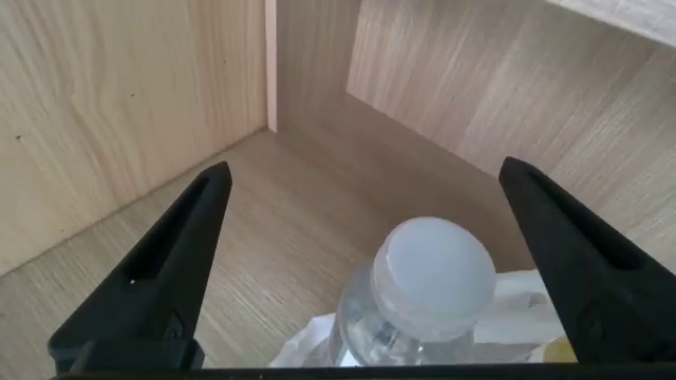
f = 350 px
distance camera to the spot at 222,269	296 mm
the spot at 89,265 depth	279 mm
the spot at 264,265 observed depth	306 mm
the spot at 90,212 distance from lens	311 mm
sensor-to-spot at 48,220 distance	300 mm
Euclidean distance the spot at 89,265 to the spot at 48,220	66 mm
